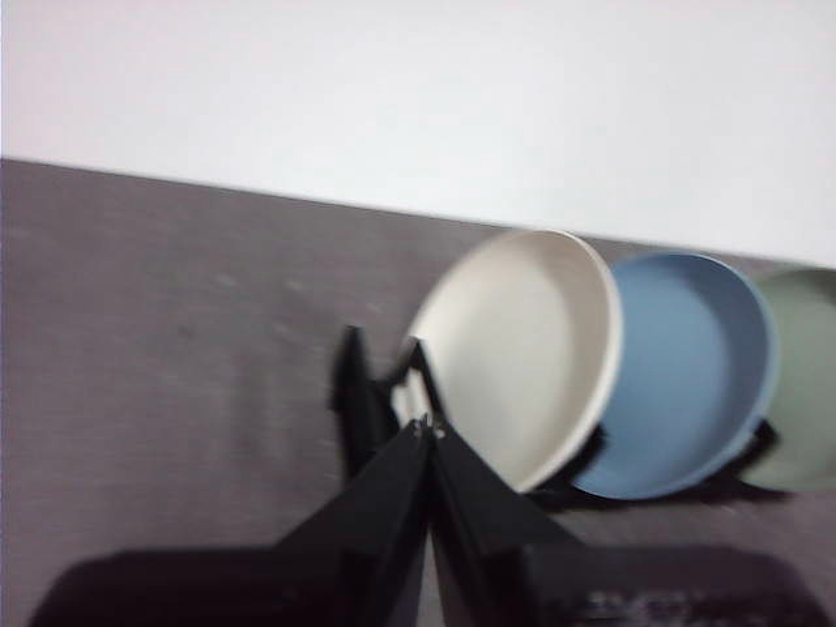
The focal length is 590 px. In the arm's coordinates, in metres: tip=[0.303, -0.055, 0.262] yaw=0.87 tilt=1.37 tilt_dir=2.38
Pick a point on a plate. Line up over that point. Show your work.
Plate: at (695, 385)
Spot straight below the gripper: below the image
Gap right in the image ~ 0.241 m
Gap up in the image ~ 0.244 m
Image right, in the arm's axes = (cos(yaw), sin(yaw)) = (cos(0.87), sin(0.87)) = (0.645, 0.764)
Image up, in the arm's axes = (-sin(yaw), cos(yaw)) = (-0.764, 0.645)
Move = gap right * image right + gap up * image up = 0.241 * (0.645, 0.764) + 0.244 * (-0.764, 0.645) = (-0.031, 0.342) m
Target = tip + move = (0.303, -0.055) + (-0.031, 0.342) = (0.272, 0.287) m
Distance to move = sqrt((-0.031)**2 + 0.342**2) = 0.343 m
Lined up before moving (within 0.02 m)? 0.343 >= 0.02, so no
